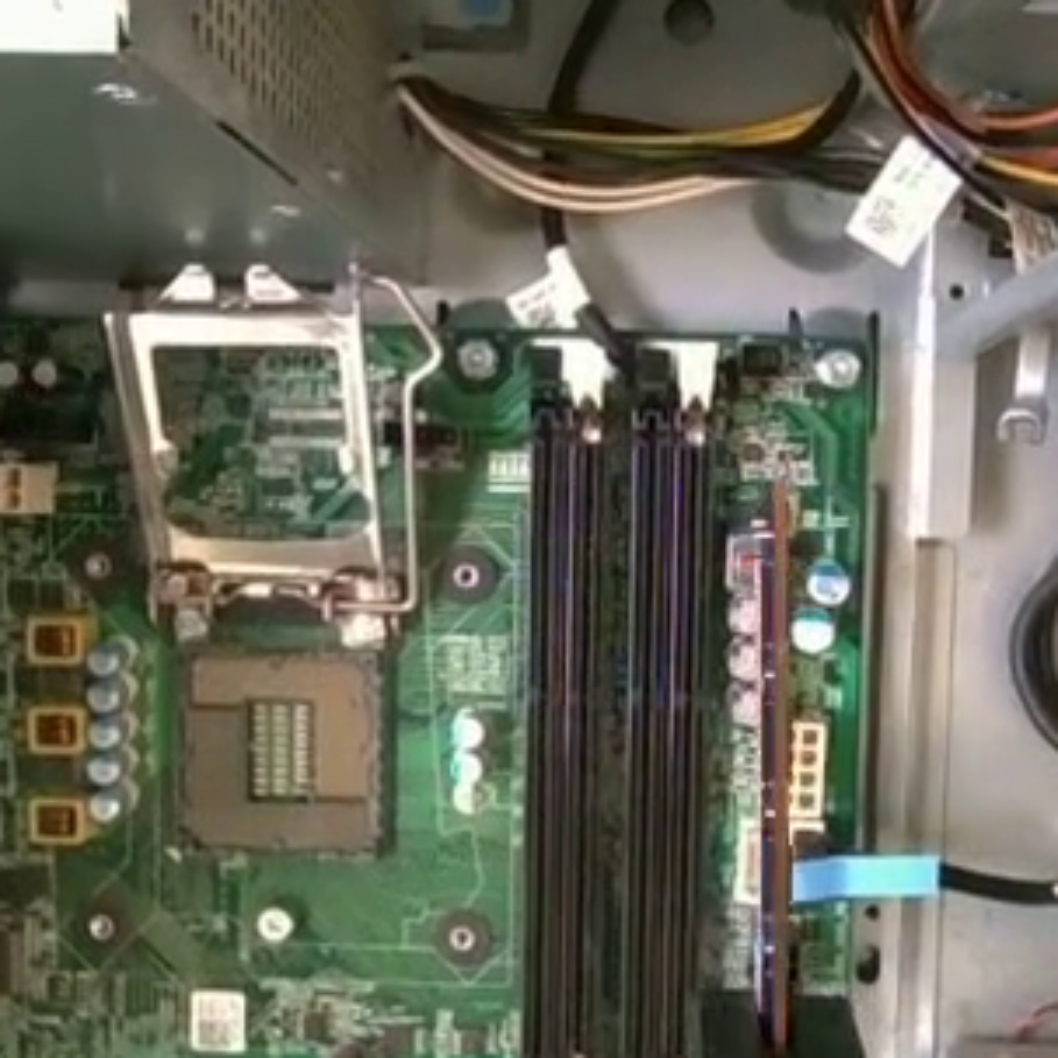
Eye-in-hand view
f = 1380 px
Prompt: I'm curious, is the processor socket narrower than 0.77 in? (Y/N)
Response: N

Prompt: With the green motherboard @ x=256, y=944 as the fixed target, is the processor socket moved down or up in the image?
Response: down

